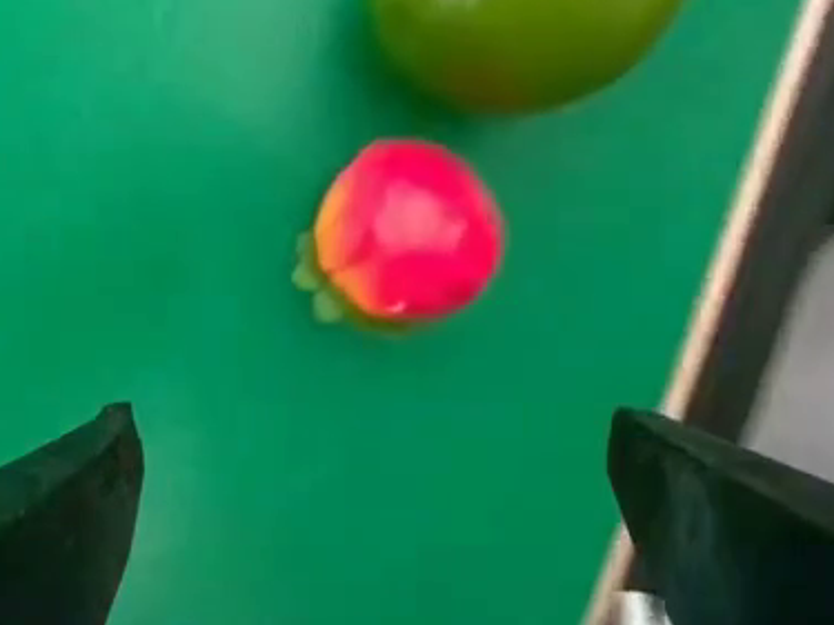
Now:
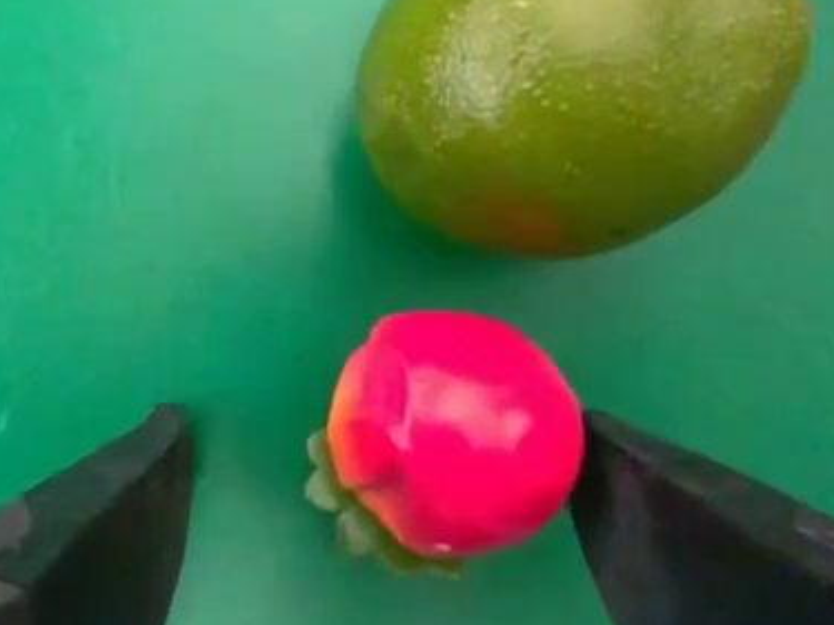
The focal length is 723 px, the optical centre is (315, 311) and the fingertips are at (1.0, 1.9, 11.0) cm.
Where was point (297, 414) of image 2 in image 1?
[291, 225]
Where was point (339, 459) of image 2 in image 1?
[322, 248]
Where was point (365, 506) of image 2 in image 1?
[338, 283]
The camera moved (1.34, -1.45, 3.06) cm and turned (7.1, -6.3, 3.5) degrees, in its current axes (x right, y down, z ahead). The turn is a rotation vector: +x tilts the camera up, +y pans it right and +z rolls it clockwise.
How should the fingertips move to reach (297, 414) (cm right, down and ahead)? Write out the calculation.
Match in image 1: (291, 225)
Lens distortion: small
Corrected for the turn = (291, 225) rotated by (-7.1, 6.3, -3.5) degrees = (368, 314)
Parallax in y = 314 - 414 = -100 px
Pixels from centre = 314 - 311 = 3 px
Depth = (focal length · move down - pixels from centre · move ahead) / parallax = (723 · (-1.45) - 3 · 3.06) / (-100) = (-1048.35 - 9.18) / (-100) = -1057.53 / (-100) = 10.6 cm
Right of the camera = (x - centre x) · depth / focal length = (297 - 315) · 10.6 / 723 = -0.3 cm
Down from the camera = (y - centre y) · depth / focal length = (414 - 311) · 10.6 / 723 = 1.5 cm
From the fingertips = (right, down, depth) - fingertips = (-0.3, 1.5, 10.6) - (1.0, 1.9, 11.0) = (-1.3, -0.4, -0.4) cm
Would closing now pinch that exact spot? yes
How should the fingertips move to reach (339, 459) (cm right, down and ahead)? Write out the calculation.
Match in image 1: (322, 248)
Lens distortion: small
Corrected for the turn = (322, 248) rotated by (-7.1, 6.3, -3.5) degrees = (401, 335)
Parallax in y = 335 - 459 = -124 px
Pixels from centre = 335 - 311 = 24 px
Depth = (focal length · move down - pixels from centre · move ahead) / parallax = (723 · (-1.45) - 24 · 3.06) / (-124) = (-1048.35 - 73.44) / (-124) = -1121.79 / (-124) = 9.0 cm
Right of the camera = (x - centre x) · depth / focal length = (339 - 315) · 9.0 / 723 = 0.3 cm
Down from the camera = (y - centre y) · depth / focal length = (459 - 311) · 9.0 / 723 = 1.8 cm
From the fingertips = (right, down, depth) - fingertips = (0.3, 1.8, 9.0) - (1.0, 1.9, 11.0) = (-0.7, -0.1, -2.0) cm
Would closing now pinch that exact spot? yes
